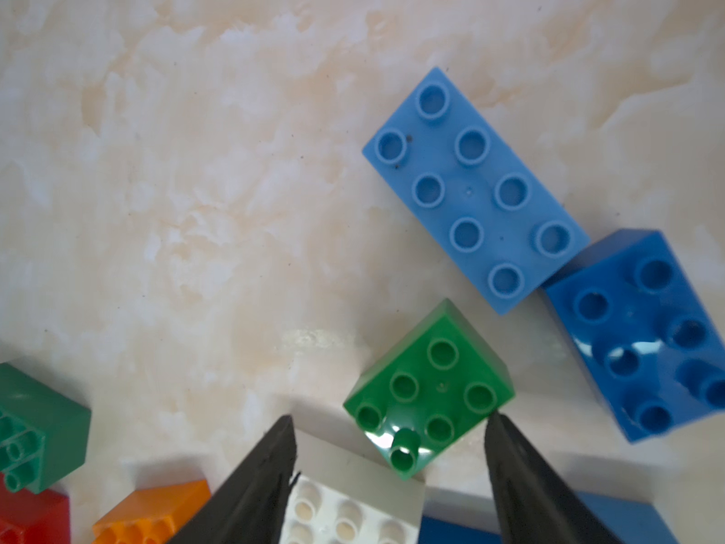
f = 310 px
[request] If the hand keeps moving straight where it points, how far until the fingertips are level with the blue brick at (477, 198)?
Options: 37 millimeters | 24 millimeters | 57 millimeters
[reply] 24 millimeters
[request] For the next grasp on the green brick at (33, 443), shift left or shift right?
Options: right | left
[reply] left
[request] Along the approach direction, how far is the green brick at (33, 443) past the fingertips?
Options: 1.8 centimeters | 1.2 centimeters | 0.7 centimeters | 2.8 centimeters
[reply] 2.8 centimeters
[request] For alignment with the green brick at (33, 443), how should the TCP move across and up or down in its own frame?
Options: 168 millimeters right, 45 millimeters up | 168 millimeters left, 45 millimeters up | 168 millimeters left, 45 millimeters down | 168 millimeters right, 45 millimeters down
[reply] 168 millimeters left, 45 millimeters down
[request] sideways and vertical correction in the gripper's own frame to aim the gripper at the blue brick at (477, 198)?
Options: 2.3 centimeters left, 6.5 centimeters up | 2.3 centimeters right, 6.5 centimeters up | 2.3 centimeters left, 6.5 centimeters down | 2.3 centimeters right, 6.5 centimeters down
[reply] 2.3 centimeters right, 6.5 centimeters up
